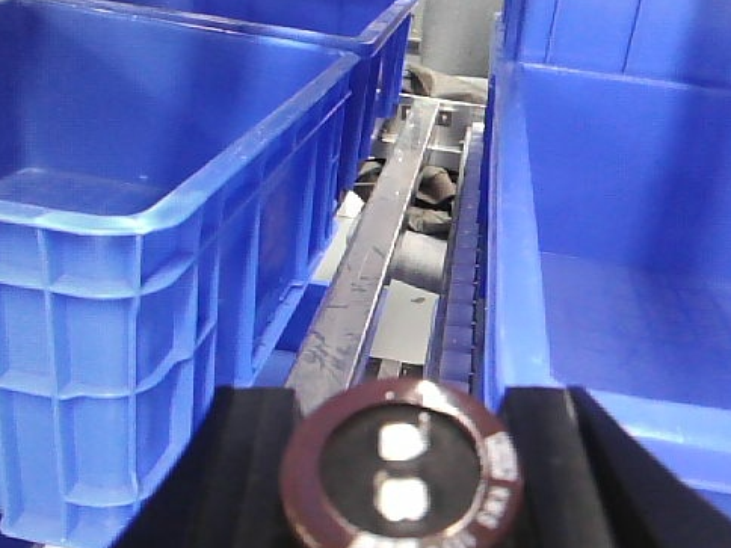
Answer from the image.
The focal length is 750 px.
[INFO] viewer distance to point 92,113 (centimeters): 71.0
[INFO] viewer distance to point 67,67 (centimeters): 69.3
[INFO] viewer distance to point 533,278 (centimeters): 27.1
